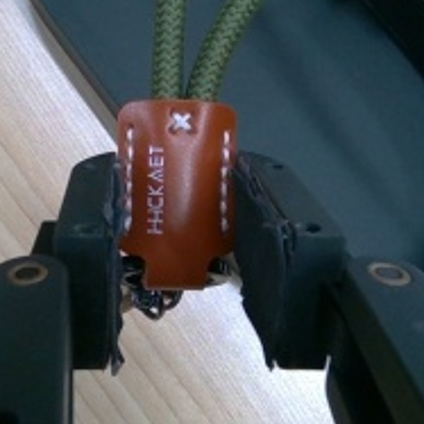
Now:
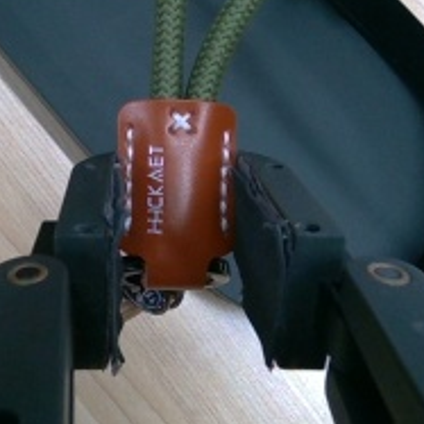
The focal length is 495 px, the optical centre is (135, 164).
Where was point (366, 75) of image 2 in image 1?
[401, 87]
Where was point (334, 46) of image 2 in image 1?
[372, 57]
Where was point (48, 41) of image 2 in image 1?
[103, 32]
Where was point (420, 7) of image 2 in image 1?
out of view
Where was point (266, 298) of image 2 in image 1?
on the gripper
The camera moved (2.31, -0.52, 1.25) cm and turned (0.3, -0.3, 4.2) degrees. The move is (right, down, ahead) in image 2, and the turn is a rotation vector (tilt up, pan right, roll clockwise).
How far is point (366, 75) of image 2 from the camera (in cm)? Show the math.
In image 1: (401, 87)
Lens distortion: small
With the camera's turn undone = (401, 87) rotated by (-0.3, 0.3, -4.2) degrees = (398, 70)
Parallax in x = 398 - 366 = 32 px
Pixels from centre = 398 - 135 = 263 px
Depth = (focal length · move right - pixels from centre · move ahead) / parallax = (495 · 2.31 - 263 · 1.25) / 32 = (1143.45 - 328.75) / 32 = 814.7 / 32 = 25.5 cm
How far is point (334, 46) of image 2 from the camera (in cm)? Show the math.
In image 1: (372, 57)
Lens distortion: small
With the camera's turn undone = (372, 57) rotated by (-0.3, 0.3, -4.2) degrees = (367, 42)
Parallax in x = 367 - 334 = 33 px
Pixels from centre = 367 - 135 = 232 px
Depth = (focal length · move right - pixels from centre · move ahead) / parallax = (495 · 2.31 - 232 · 1.25) / 33 = (1143.45 - 290) / 33 = 853.45 / 33 = 25.9 cm
